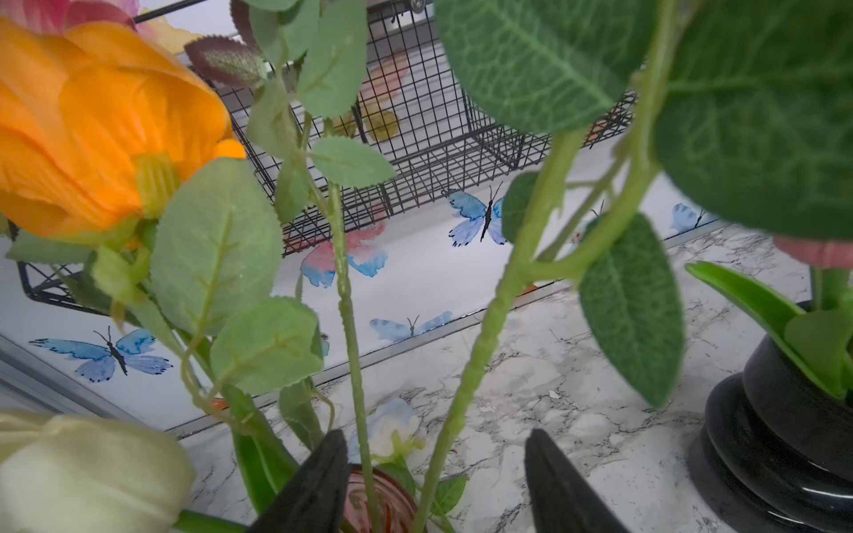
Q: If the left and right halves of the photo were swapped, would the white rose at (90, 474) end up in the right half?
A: Yes.
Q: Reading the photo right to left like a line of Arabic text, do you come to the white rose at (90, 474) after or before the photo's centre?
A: After.
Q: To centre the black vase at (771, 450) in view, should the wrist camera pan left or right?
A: Right.
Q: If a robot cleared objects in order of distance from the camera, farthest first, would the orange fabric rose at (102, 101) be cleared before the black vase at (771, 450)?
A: No.
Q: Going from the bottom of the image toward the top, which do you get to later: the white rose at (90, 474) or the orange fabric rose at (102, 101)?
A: The orange fabric rose.
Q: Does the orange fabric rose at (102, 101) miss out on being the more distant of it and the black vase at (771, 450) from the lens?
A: Yes.
